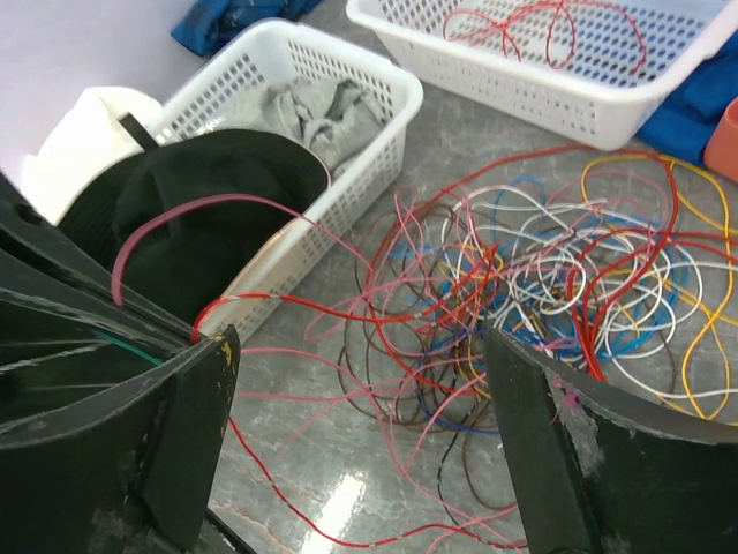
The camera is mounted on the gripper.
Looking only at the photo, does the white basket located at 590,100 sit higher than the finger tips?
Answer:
Yes.
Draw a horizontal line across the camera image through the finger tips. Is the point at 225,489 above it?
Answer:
No.
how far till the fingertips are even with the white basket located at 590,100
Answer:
About 0.241 m.
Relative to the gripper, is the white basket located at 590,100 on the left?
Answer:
No.
